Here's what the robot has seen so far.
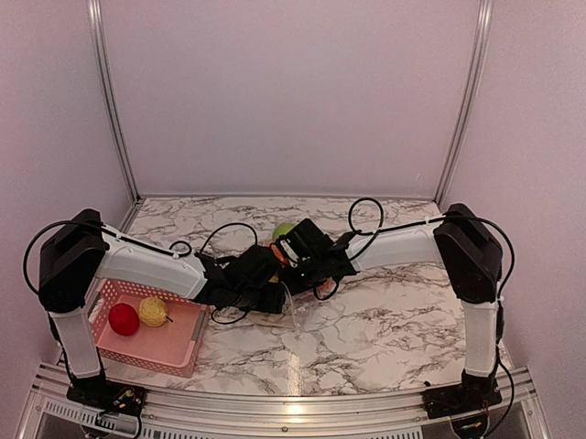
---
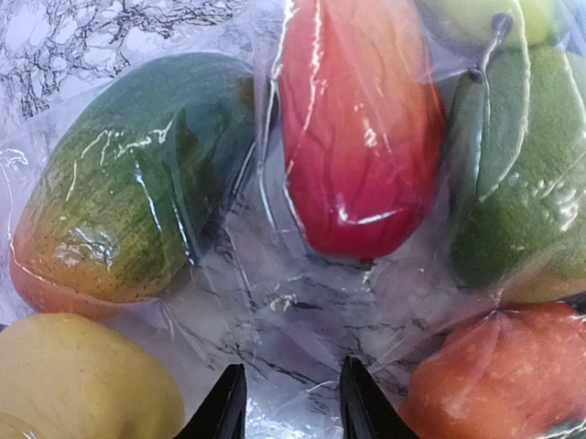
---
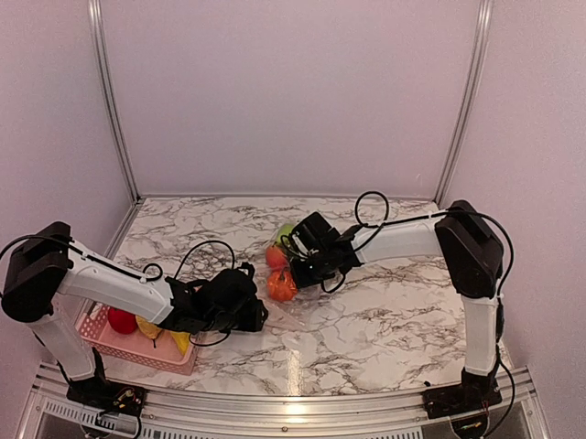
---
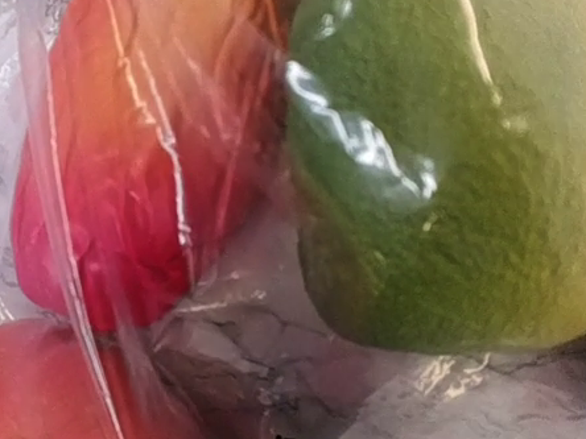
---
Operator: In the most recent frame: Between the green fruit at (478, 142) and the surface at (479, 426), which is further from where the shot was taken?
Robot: the surface at (479, 426)
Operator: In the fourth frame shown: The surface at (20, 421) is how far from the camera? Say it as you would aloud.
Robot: seven centimetres
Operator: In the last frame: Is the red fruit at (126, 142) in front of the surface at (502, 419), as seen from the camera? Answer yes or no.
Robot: yes
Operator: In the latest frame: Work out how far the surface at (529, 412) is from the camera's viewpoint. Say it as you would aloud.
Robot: ten centimetres
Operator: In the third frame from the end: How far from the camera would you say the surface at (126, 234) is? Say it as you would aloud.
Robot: eight centimetres
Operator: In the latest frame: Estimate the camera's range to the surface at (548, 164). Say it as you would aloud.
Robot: five centimetres
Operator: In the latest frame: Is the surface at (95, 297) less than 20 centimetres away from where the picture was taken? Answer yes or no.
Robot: yes
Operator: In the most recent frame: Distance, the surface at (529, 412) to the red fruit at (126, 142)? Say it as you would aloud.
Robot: eleven centimetres
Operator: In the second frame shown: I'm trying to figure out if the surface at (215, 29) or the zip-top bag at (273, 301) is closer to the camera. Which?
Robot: the zip-top bag at (273, 301)
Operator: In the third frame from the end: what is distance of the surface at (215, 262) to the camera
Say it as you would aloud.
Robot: twelve centimetres
